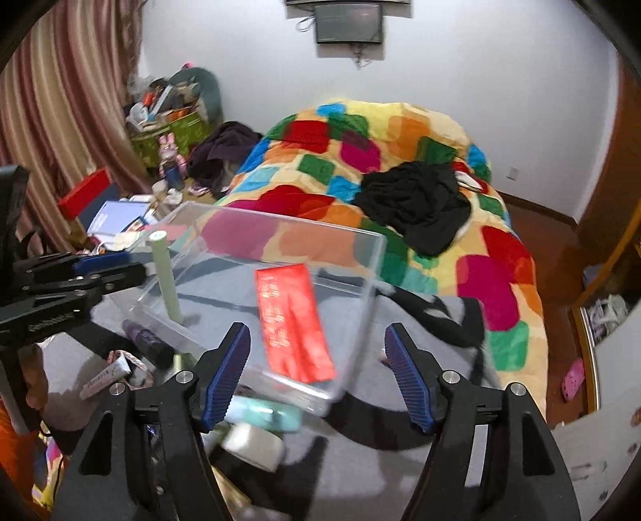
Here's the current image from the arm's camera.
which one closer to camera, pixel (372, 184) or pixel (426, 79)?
Pixel (372, 184)
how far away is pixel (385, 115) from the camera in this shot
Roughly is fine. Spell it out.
Sixty-seven centimetres
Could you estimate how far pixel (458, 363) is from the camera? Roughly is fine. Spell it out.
Twenty centimetres
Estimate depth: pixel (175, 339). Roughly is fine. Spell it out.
Eighteen centimetres
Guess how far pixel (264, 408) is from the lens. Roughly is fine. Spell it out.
Sixteen centimetres
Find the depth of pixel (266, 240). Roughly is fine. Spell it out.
Twenty-eight centimetres
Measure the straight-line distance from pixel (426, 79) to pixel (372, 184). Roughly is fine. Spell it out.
One hundred fifteen centimetres
